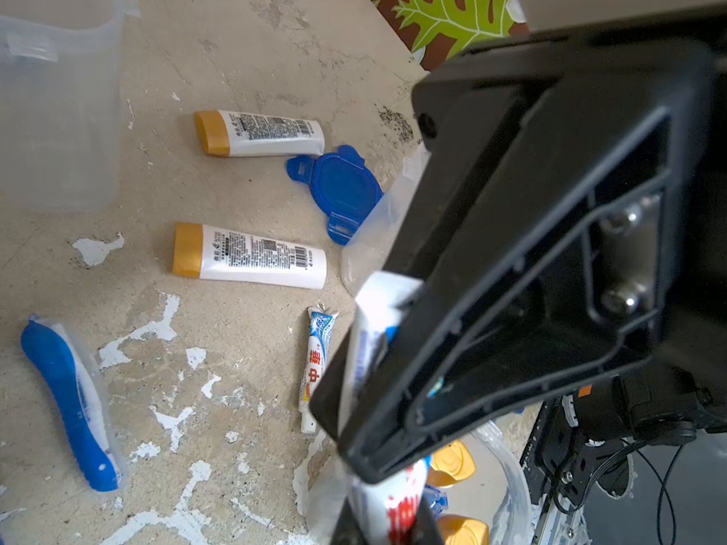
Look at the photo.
<question>How much length does the toothpaste tube @ (57, 353) have? (in mm)</question>
<answer>101 millimetres or so.</answer>
<question>In this picture, how far from the camera is the lid @ (347, 192)? (in mm)</question>
<answer>About 405 millimetres.</answer>
<question>Tell me the distance between the lid @ (347, 192) and the toothpaste tube @ (57, 353). (in mm)</question>
<answer>~277 millimetres</answer>
